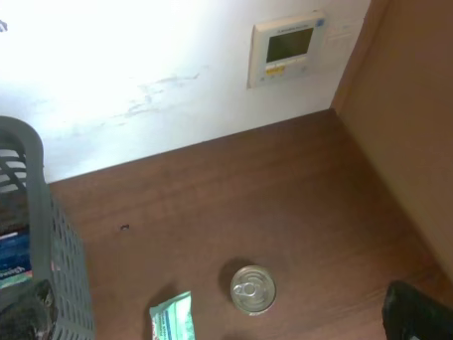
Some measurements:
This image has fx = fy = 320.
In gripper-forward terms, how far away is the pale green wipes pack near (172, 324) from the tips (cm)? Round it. 28 centimeters more.
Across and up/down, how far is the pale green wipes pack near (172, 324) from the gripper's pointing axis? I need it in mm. Shift 76 millimeters left and 332 millimeters down.
